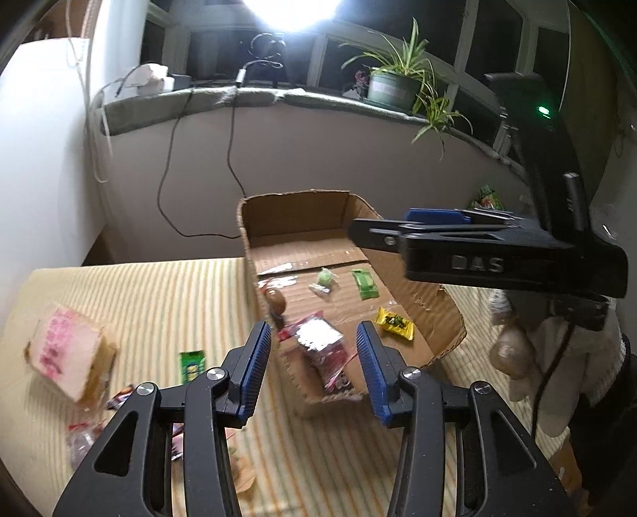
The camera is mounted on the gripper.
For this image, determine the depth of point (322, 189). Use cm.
about 60.3 cm
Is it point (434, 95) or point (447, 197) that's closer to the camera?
point (434, 95)
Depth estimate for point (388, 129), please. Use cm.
about 52.7 cm
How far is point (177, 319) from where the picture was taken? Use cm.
about 22.0 cm
